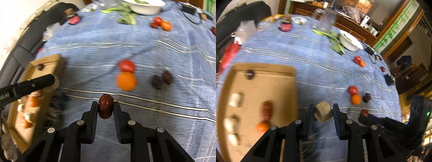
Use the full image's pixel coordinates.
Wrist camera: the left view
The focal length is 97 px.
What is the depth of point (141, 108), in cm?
15.0
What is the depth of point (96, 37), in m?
0.284
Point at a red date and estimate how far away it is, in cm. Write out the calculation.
Location: (105, 108)
Edges: (104, 119), (106, 93)
Apparent size = √((106 − 104)² + (119 − 93)²) = 26 px
True size ≈ 3.2 cm
Distance from the camera = focal length × true size / apparent size = 97 × 3.2 / 26 = 11.9 cm
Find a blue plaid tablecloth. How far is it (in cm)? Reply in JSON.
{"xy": [176, 58], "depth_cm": 16.6}
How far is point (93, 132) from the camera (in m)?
0.074
